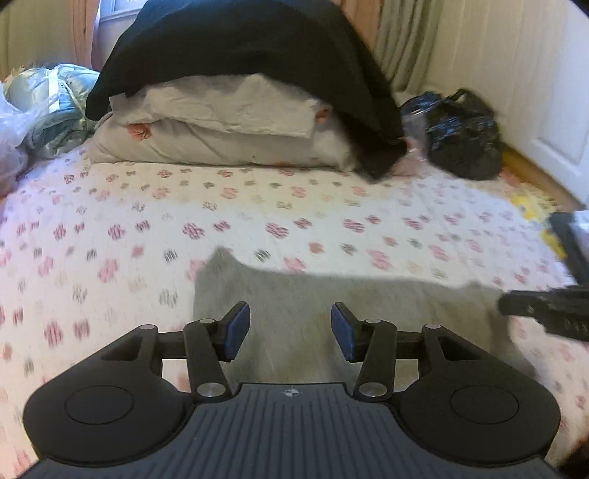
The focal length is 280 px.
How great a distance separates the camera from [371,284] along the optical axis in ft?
0.97

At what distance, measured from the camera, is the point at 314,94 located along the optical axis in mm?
397

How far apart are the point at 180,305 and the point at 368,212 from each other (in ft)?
0.98

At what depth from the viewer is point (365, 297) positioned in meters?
0.28

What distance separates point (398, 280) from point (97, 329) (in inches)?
13.12

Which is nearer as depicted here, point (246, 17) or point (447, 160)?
point (246, 17)

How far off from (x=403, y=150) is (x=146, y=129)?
0.52 m

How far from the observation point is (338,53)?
1.336 ft

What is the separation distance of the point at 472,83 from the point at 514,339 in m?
1.01

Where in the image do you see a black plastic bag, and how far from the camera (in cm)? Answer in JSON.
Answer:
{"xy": [464, 137], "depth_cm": 55.4}

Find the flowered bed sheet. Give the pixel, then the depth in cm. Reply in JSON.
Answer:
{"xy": [128, 221], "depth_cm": 33.5}

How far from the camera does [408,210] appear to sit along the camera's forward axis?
0.43m

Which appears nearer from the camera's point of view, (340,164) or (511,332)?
(511,332)

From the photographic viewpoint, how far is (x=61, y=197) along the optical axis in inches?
14.22

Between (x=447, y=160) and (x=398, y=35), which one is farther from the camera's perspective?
(x=398, y=35)

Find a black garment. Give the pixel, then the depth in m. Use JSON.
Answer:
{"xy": [250, 48], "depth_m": 0.351}

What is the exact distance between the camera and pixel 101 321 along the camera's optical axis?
0.22 metres

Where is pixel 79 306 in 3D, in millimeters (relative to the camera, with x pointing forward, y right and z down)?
(223, -226, 64)

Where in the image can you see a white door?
(552,109)

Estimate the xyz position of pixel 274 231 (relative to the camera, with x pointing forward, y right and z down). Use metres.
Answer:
(0.353, -0.022, -0.021)

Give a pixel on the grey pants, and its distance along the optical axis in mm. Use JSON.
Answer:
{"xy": [350, 295], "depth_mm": 278}

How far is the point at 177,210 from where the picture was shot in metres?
0.36
